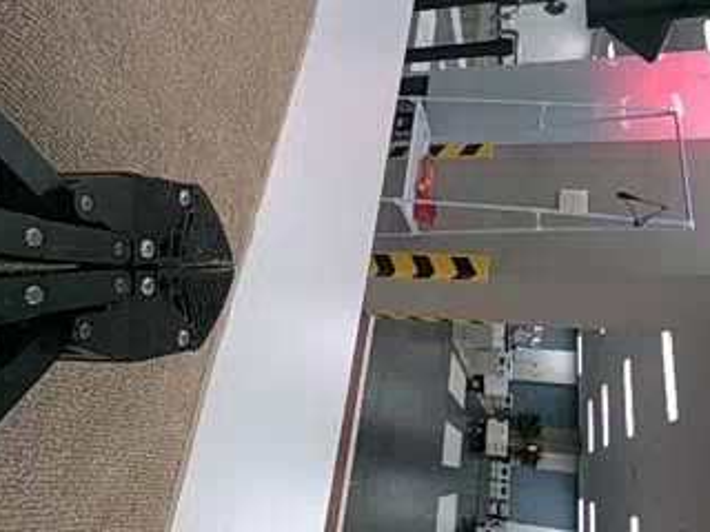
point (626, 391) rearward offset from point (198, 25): 7.6 m
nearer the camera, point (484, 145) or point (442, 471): Point (484, 145)
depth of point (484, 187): 2.3 m
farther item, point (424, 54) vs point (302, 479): Point (424, 54)
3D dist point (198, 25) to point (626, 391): 9.2 m
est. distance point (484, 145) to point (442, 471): 5.1 m
